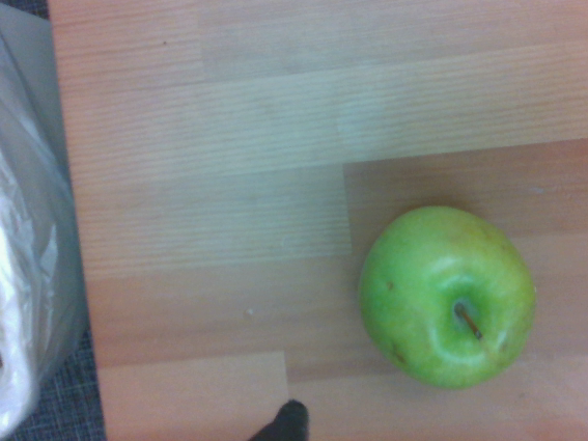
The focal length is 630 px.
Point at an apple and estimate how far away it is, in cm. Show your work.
Position in the image: (448, 300)
Endpoints: (367, 258), (527, 337)
Span in pixels = √((527 − 367)² + (337 − 258)²) = 178 px
True span ≈ 7.0 cm
Depth = focal length × true span / span in pixels = 630 × 7.0 / 178 = 24.8 cm
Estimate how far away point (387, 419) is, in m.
0.302
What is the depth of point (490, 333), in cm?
24.3
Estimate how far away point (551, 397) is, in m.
0.297
